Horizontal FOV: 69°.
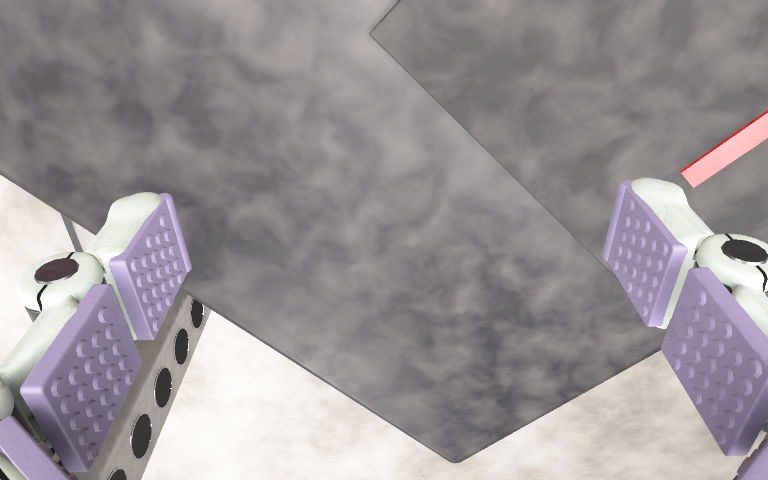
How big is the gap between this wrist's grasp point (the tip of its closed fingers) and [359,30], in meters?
0.309

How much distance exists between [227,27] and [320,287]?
0.250 m

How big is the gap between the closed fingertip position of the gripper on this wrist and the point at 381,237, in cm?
37.2

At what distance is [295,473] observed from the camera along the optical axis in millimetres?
1982

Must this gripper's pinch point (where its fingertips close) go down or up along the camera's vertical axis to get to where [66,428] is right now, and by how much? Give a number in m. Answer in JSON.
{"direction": "down", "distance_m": 0.035}

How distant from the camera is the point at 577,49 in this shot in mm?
409

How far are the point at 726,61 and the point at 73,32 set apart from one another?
484 mm

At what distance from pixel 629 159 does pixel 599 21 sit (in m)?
0.118

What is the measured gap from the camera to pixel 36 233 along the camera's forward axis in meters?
1.421

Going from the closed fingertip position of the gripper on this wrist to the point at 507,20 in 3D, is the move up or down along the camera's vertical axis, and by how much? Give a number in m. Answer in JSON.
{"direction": "up", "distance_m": 0.152}

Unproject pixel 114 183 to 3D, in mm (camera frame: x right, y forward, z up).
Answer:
(-235, 486, 49)

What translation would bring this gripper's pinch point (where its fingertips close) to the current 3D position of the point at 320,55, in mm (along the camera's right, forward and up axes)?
(-51, 281, 135)

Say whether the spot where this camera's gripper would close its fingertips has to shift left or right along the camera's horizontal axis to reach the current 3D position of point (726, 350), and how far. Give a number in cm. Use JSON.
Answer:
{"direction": "right", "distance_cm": 5.5}

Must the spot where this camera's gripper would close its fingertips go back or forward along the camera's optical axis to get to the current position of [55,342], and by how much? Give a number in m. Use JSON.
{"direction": "back", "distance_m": 0.047}

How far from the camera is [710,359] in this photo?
0.322ft

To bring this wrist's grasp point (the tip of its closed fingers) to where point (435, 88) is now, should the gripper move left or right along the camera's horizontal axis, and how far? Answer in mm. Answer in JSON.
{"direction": "right", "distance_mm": 37}

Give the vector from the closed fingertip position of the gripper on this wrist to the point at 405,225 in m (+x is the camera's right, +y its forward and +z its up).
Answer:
(0.017, 0.364, 0.009)

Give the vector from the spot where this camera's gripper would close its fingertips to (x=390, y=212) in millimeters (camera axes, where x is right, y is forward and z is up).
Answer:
(3, 357, 20)

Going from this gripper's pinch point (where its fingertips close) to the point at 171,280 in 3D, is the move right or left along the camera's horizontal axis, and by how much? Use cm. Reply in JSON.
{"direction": "left", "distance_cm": 5.3}

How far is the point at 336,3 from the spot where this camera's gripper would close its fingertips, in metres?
0.310
